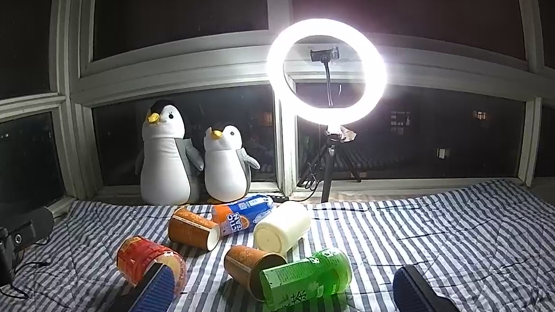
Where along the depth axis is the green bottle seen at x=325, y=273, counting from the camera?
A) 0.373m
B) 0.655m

A) 0.373m

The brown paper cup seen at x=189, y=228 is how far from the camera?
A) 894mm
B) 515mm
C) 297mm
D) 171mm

B) 515mm

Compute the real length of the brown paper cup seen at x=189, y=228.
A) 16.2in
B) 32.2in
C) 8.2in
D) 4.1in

D) 4.1in

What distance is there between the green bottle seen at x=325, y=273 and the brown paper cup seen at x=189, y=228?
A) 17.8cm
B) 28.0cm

B) 28.0cm

